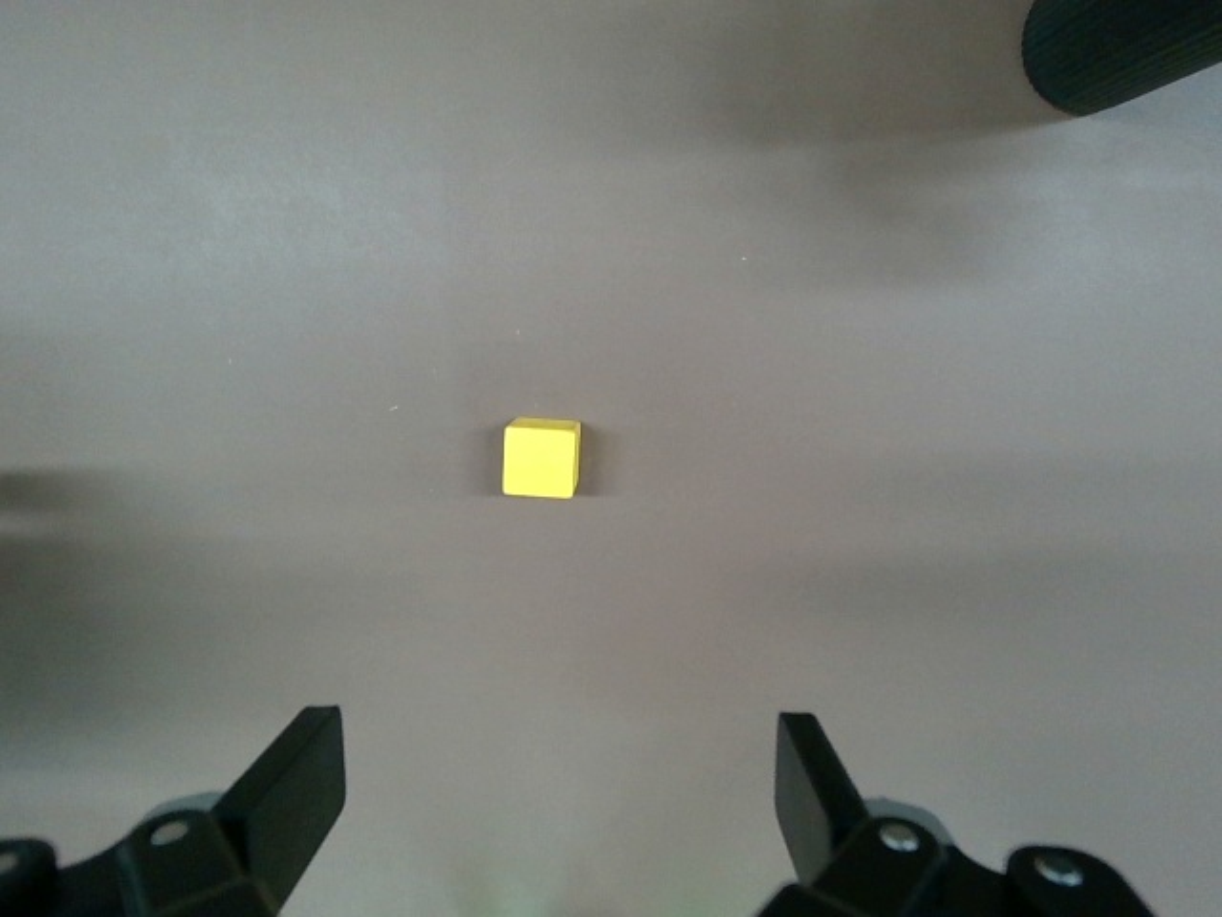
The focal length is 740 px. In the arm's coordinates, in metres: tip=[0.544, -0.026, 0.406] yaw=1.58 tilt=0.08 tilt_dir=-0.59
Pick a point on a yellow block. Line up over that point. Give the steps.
Yellow block: pixel (541, 461)
Where the gripper would land: (619, 444)
Gap right in the picture ≈ -0.053 m
Gap up in the picture ≈ -0.004 m
Picture right, in the arm's axes = (cos(yaw), sin(yaw)) = (cos(1.58), sin(1.58)) = (-0.009, 1.000)
Picture up, in the arm's axes = (-sin(yaw), cos(yaw)) = (-1.000, -0.009)
Move = gap right × picture right + gap up × picture up = -0.053 × (-0.009, 1.000) + (-0.004) × (-1.000, -0.009) = (0.004, -0.053) m
Target = tip + move = (0.544, -0.026) + (0.004, -0.053) = (0.548, -0.079) m
Length of the move = √(0.004² + (-0.053)²) = 0.053 m
Lined up to begin with (within 0.02 m)? 0.053 ≥ 0.02, so no
